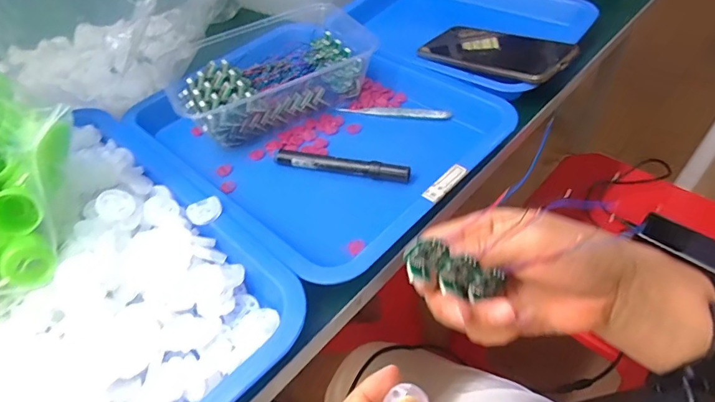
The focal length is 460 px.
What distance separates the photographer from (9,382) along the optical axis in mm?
290

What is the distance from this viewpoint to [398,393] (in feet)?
0.85

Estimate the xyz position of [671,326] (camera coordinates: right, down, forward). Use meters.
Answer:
(0.184, 0.074, 0.269)

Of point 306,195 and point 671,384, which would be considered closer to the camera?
point 671,384

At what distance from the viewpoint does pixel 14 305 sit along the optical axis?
31.0 cm

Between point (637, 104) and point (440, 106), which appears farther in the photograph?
point (637, 104)

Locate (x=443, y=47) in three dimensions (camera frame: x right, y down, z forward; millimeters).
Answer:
(108, -192, 571)

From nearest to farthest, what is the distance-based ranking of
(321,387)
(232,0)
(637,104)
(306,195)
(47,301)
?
(47,301) < (306,195) < (232,0) < (321,387) < (637,104)

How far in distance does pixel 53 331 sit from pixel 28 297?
0.102 ft

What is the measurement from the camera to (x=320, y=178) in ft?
1.46

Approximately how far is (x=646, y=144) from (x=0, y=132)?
6.712ft

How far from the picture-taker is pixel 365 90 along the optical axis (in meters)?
0.52

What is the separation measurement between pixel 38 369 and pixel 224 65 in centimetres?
31.7

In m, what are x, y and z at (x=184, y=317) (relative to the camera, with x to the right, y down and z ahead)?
(-0.118, 0.079, 0.313)

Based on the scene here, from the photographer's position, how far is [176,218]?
363 mm

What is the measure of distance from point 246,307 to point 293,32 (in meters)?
0.35

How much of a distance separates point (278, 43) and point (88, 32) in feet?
0.97

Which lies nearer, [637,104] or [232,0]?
[232,0]

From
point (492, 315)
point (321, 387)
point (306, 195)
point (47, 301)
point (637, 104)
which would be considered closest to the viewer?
point (492, 315)

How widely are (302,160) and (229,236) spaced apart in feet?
0.37

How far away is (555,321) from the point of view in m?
0.27

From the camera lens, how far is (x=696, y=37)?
140.3 cm

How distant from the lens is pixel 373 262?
1.103 ft
